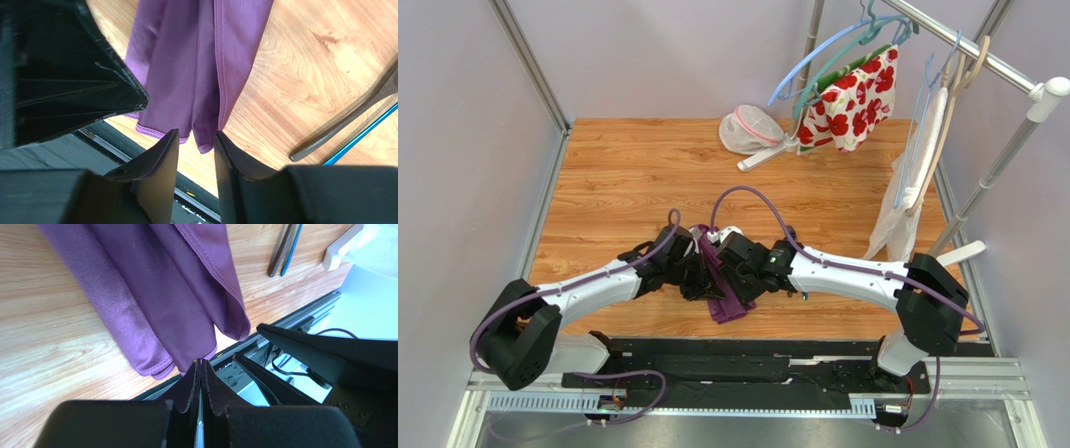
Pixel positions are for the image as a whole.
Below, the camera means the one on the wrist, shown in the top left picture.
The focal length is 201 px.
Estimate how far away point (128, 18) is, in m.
0.179
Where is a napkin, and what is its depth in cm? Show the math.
Pixel: (205, 70)
Edge pixels: (129, 41), (247, 80)
Span in the image = sqrt((247 - 129)^2 + (80 - 41)^2) = 124 px
Actual span: about 11.1 cm
Distance from the camera = focal length * actual span / span in the image = 201 * 11.1 / 124 = 18.0 cm
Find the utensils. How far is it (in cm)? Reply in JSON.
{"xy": [348, 120], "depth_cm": 19.9}
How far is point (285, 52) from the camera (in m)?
0.180
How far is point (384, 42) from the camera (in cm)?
17.1
